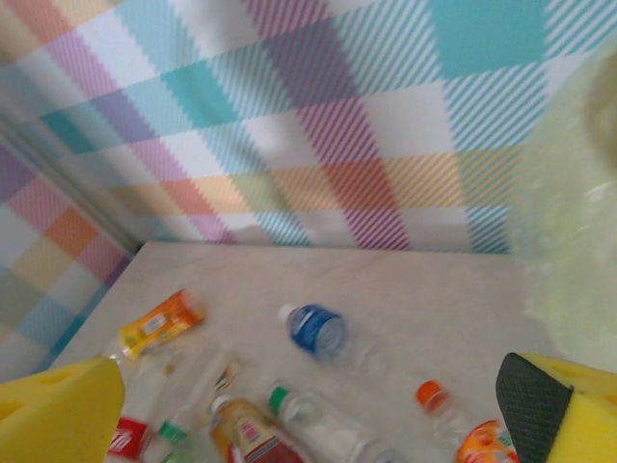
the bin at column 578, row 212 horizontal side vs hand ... right
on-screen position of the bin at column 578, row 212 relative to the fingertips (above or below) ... above
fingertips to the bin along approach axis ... 9.9 cm
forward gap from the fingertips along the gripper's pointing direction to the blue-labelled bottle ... 29.6 cm
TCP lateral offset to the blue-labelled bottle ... 1.5 cm right
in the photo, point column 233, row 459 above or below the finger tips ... below
